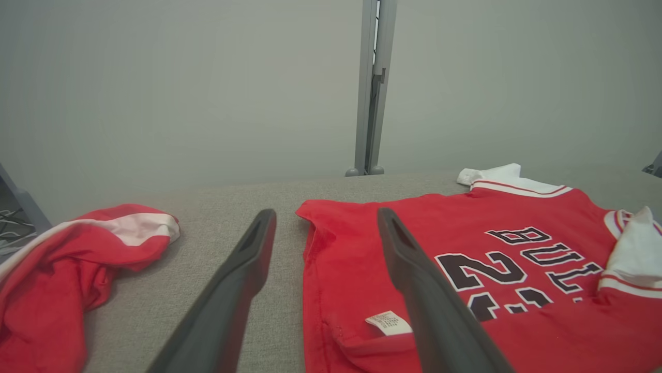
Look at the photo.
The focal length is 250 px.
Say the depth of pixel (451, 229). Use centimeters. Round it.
29cm
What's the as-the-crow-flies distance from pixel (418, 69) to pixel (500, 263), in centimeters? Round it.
52cm
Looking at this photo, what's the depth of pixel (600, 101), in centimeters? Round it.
68cm
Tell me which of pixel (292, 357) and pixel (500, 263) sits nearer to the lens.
pixel (292, 357)
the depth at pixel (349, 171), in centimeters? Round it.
73cm
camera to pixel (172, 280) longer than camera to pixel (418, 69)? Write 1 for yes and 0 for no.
0
